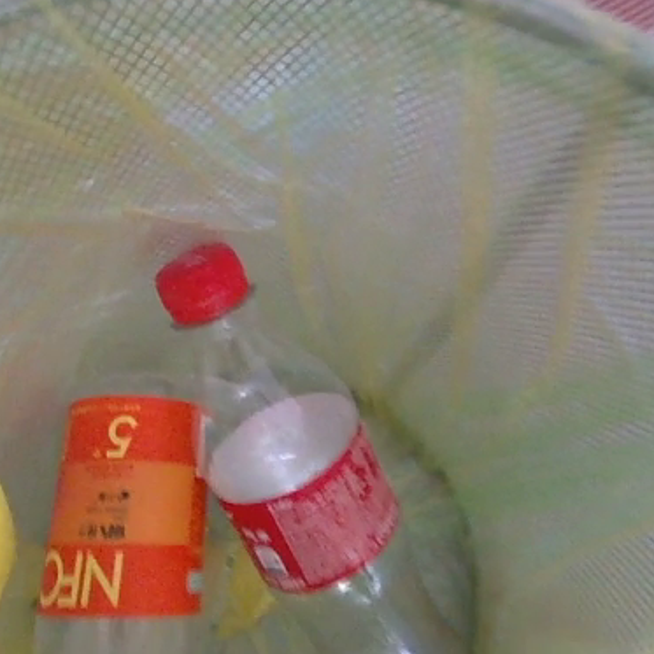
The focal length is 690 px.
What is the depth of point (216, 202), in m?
0.221
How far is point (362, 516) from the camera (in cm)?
25.1
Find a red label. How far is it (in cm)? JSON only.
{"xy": [314, 535], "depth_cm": 24.3}
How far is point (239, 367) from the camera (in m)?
0.248
